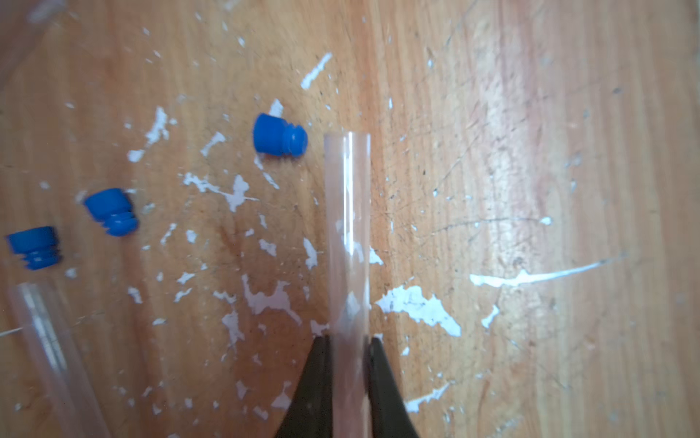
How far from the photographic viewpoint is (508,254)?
10.5cm

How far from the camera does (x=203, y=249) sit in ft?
0.423

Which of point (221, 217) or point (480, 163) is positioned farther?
point (221, 217)

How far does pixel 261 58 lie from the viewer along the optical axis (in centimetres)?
11.7

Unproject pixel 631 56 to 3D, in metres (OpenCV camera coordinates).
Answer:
(0.106, -0.056, 0.094)

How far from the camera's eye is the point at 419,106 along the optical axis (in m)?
0.107

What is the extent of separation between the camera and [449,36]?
0.339 feet

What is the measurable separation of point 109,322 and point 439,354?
0.602ft

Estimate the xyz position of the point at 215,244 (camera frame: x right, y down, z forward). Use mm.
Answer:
(-72, 16, 127)

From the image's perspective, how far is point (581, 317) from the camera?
10.2 cm

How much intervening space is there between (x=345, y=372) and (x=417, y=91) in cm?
11.2

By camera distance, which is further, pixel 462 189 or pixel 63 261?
pixel 63 261

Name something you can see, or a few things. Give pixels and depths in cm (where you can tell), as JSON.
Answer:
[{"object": "blue stopper", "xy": [280, 135], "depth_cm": 10.6}, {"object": "clear test tube", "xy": [349, 235]}]

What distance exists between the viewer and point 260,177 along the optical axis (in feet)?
0.397

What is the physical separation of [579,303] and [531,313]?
0.062 feet

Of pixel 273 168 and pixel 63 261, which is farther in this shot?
pixel 63 261

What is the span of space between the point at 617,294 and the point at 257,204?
161mm

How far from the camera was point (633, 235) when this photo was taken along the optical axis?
0.319 ft
